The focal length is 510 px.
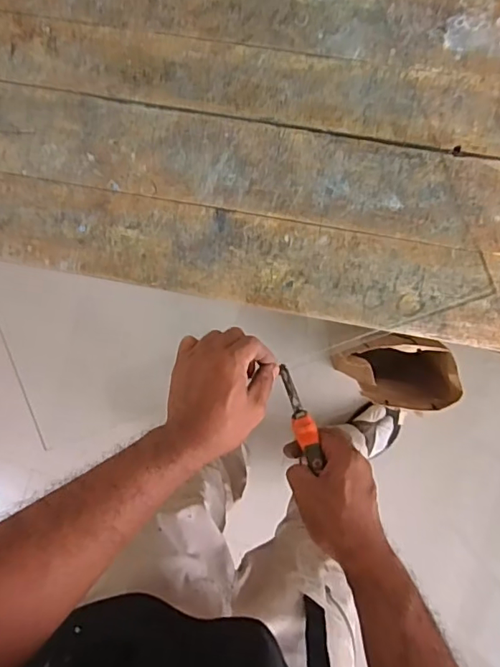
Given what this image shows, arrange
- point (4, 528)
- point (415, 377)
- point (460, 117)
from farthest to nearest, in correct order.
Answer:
1. point (415, 377)
2. point (460, 117)
3. point (4, 528)

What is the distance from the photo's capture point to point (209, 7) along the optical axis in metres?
0.516

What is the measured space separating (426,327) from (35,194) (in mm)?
449

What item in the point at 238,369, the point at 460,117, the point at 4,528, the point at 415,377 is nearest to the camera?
the point at 4,528

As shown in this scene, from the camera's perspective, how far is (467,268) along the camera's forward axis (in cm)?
54.0

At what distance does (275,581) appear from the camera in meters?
0.685

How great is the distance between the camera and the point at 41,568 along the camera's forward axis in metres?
0.349

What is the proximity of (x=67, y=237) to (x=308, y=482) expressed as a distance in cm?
35.9

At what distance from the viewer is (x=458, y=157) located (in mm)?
529

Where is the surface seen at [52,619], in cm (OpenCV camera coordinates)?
(-13.5, 19.2, 35.5)

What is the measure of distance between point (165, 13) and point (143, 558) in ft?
1.943

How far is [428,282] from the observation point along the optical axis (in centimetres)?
54.2

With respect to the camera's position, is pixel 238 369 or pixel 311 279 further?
pixel 311 279

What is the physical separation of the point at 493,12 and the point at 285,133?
0.791ft

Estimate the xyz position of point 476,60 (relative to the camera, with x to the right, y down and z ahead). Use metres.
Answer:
(0.233, -0.283, 0.518)

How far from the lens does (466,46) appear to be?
51.6cm

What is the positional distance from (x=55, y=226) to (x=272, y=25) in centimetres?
31.8

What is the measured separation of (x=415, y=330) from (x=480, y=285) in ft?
0.263

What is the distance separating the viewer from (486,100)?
0.523 metres

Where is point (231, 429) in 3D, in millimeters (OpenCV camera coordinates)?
(-18, 85, 471)

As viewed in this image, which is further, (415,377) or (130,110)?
(415,377)

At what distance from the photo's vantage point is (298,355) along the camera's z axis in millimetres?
1277

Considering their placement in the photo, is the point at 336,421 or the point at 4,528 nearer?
the point at 4,528
